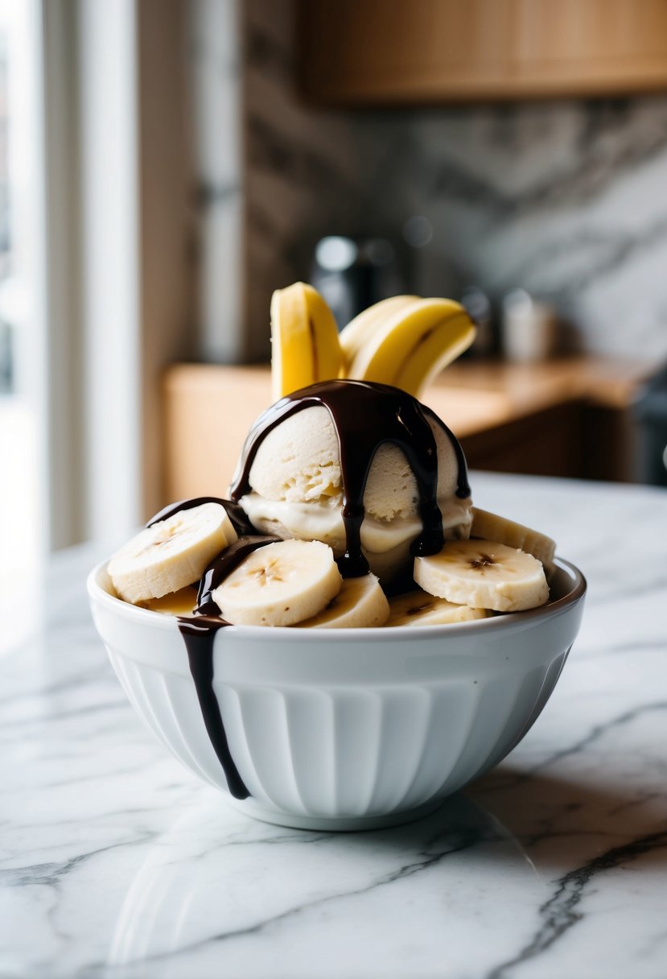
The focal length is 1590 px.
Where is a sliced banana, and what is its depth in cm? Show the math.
Position in the image: (170, 553)
Edge pixels: (114, 588), (228, 517)
Span in the image = √((228 - 114)² + (588 - 517)²) = 134 px
Actual span ≈ 3.7 cm
Depth = focal length × actual span / span in the image = 1590 × 3.7 / 134 = 43.9 cm
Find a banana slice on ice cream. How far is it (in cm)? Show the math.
Position in the image: (483, 576)
Edge pixels: (414, 566), (548, 585)
Span in the image = √((548 - 414)² + (585 - 566)²) = 135 px
Actual span ≈ 3.6 cm
Depth = focal length × actual span / span in the image = 1590 × 3.6 / 135 = 42.4 cm
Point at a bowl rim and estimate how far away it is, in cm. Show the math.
Position in the image: (356, 631)
Edge pixels: (90, 601), (571, 608)
Span in the image = √((571 - 90)² + (608 - 601)²) = 481 px
Actual span ≈ 12.7 cm
Depth = focal length × actual span / span in the image = 1590 × 12.7 / 481 = 42.0 cm
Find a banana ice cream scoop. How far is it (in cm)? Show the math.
Position in the image: (356, 476)
Edge pixels: (244, 447), (470, 506)
Span in the image = √((470 - 244)² + (506 - 447)²) = 234 px
Actual span ≈ 6.6 cm
Depth = focal length × actual span / span in the image = 1590 × 6.6 / 234 = 44.8 cm
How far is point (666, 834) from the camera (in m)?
0.452
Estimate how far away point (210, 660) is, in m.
0.411
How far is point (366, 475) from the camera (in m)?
0.440
